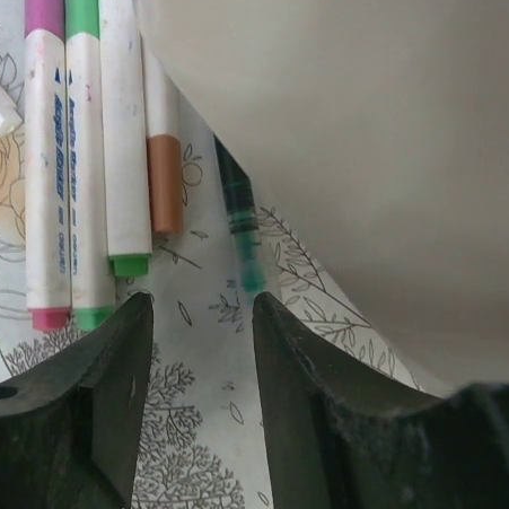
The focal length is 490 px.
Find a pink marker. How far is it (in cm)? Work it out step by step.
Position in the image: (45, 85)
Endpoints: (26, 149), (65, 149)
Size in pixels = 65 - 26 = 39 px
True size ≈ 1.2 cm
Depth = focal length * true size / size in pixels = 490 * 1.2 / 39 = 15.1 cm
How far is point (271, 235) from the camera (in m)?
0.17
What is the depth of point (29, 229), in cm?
14.8
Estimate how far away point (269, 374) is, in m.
0.11
